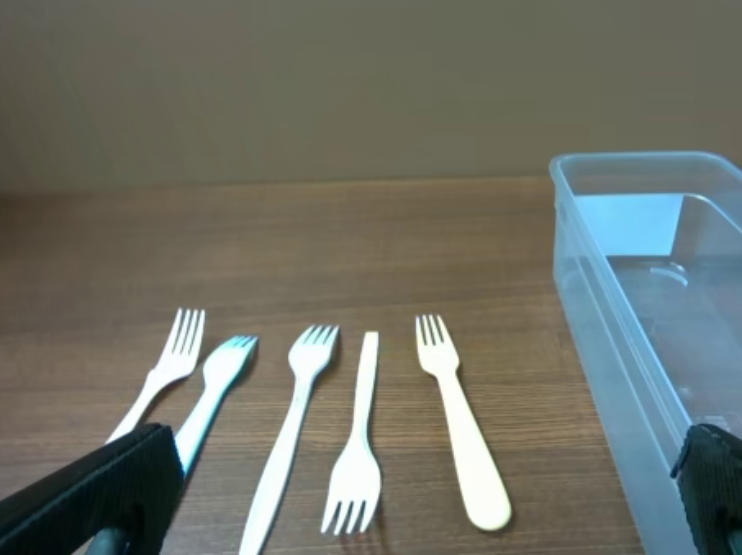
**Is the white fork at (354,490) on the left or right of the gripper as seen in the photo?**
Left

**How far should the end effector advance along its axis to be level with the white fork at (354,490) (centimeters)? Round it.**
12cm

